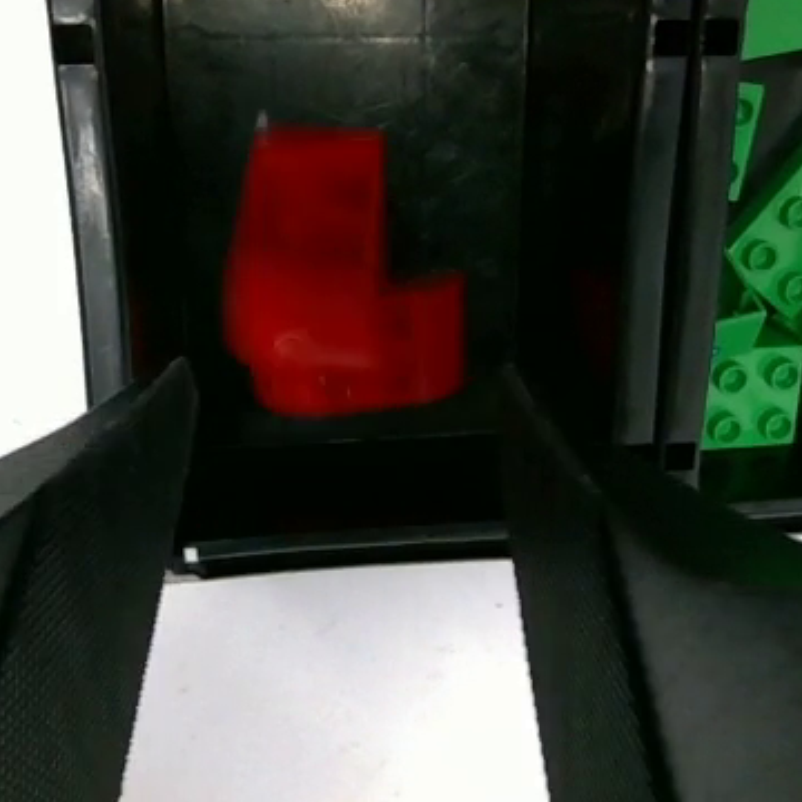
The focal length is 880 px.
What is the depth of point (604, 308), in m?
0.19
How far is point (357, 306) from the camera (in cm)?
23.0
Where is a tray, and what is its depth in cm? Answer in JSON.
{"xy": [468, 70], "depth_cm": 23.9}
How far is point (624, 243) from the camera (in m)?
0.18
